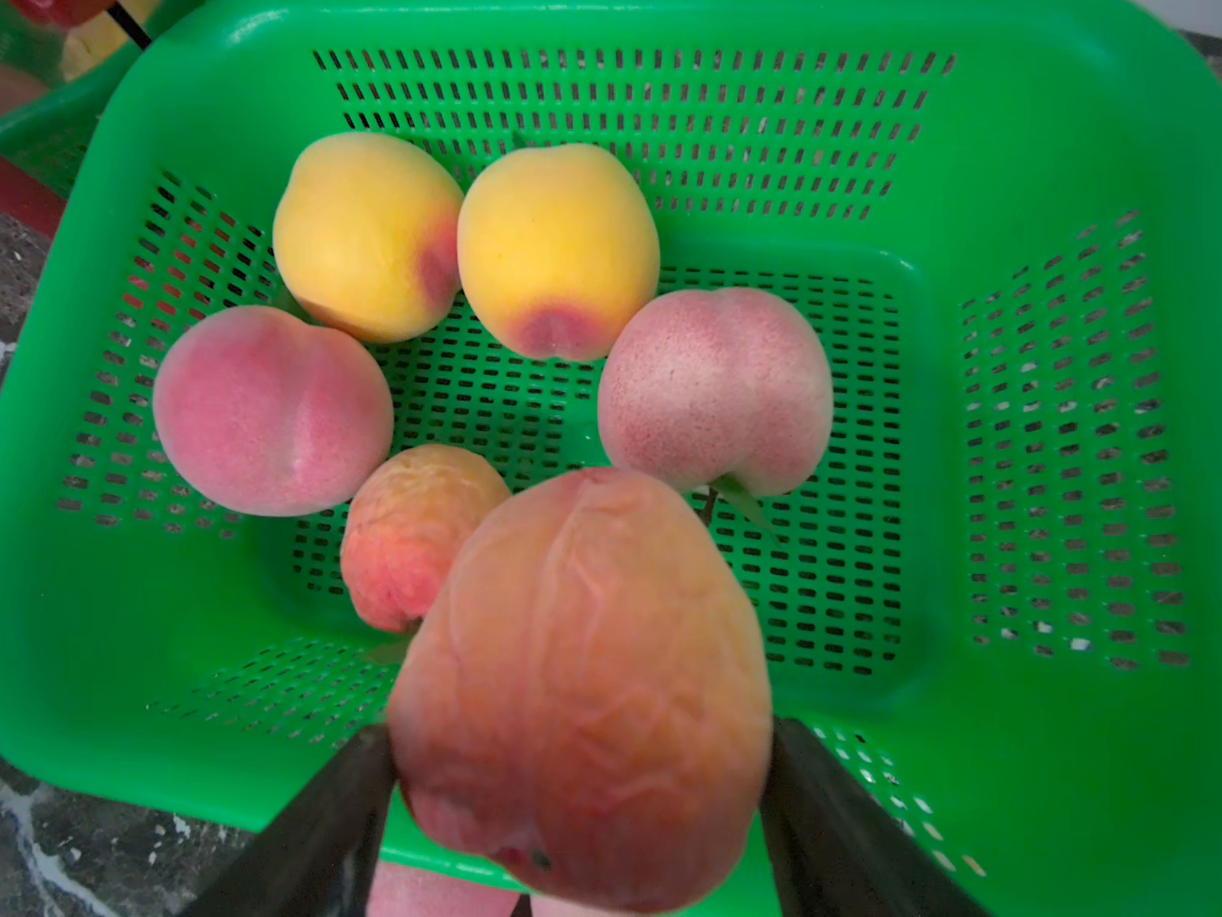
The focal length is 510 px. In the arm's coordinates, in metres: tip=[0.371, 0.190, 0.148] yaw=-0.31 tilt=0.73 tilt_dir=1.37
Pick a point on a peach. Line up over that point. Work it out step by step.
Peach: pixel (579, 634)
Going straight down, the gripper lands at: (584, 747)
Gap right in the image ≈ 0.001 m
Gap up in the image ≈ 0.020 m
Image right, in the arm's axes = (cos(yaw), sin(yaw)) = (cos(-0.31), sin(-0.31)) = (0.952, -0.305)
Image up, in the arm's axes = (-sin(yaw), cos(yaw)) = (0.305, 0.952)
Move = gap right · image right + gap up · image up = 0.001 · (0.952, -0.305) + 0.020 · (0.305, 0.952) = (0.007, 0.019) m
Goal = tip + move = (0.371, 0.190) + (0.007, 0.019) = (0.378, 0.209) m
Length of the move = √(0.007² + 0.019²) = 0.02025 m
Lined up to begin with (within 0.02 m)? 0.02025 ≥ 0.02, so no
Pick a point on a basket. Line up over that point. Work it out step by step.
Basket: pixel (1081, 119)
Going straight down, the gripper lands at: (584, 747)
Gap right in the image ≈ 0.159 m
Gap up in the image ≈ 0.169 m
Image right, in the arm's axes = (cos(yaw), sin(yaw)) = (cos(-0.31), sin(-0.31)) = (0.952, -0.305)
Image up, in the arm's axes = (-sin(yaw), cos(yaw)) = (0.305, 0.952)
Move = gap right · image right + gap up · image up = 0.159 · (0.952, -0.305) + 0.169 · (0.305, 0.952) = (0.203, 0.112) m
Goal = tip + move = (0.371, 0.190) + (0.203, 0.112) = (0.574, 0.302) m
Length of the move = √(0.203² + 0.112²) = 0.232 m
Lined up to begin with (within 0.02 m)? 0.232 ≥ 0.02, so no
